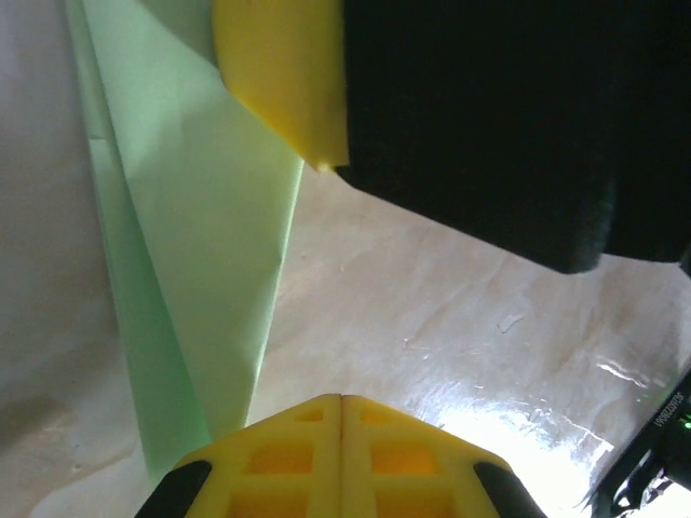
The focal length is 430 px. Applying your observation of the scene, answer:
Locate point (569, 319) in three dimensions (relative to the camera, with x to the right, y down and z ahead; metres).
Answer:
(0.109, 0.027, 0.199)

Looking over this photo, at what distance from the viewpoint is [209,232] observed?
87 millimetres

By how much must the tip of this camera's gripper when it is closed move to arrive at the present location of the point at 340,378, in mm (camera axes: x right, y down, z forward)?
(0, -1, 29)

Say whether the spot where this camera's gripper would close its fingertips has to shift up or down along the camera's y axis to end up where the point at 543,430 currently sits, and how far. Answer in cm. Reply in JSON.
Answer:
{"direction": "down", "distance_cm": 5.4}

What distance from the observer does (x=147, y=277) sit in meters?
0.083

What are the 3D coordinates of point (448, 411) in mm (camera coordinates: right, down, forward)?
(42, 57, 162)

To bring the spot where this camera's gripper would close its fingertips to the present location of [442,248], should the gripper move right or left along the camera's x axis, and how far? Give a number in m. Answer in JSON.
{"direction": "right", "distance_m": 0.031}

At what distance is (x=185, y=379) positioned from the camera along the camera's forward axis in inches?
3.67

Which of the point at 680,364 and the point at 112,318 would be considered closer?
the point at 112,318

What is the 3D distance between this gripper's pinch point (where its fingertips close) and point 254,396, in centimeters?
2.6

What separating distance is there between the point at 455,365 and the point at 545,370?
2.92 inches

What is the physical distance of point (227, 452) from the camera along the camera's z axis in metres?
0.066

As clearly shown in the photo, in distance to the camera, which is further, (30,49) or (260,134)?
(260,134)

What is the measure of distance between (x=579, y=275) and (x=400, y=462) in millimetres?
157

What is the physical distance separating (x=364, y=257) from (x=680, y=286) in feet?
0.919

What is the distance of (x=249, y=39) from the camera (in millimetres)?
65

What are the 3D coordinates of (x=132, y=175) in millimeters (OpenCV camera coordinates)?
(-37, -16, 76)

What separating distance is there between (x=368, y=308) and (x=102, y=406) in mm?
69

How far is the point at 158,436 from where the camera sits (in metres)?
0.094

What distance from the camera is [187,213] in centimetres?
8.3

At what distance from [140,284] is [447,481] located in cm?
6.5

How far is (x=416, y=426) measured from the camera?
0.075 m

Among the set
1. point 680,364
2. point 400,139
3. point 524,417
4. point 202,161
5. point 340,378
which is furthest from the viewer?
point 680,364

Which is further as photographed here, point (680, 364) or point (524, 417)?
point (680, 364)

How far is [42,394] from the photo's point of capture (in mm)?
79

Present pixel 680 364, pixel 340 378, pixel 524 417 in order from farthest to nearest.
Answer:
1. pixel 680 364
2. pixel 524 417
3. pixel 340 378

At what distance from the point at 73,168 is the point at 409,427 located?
0.240ft
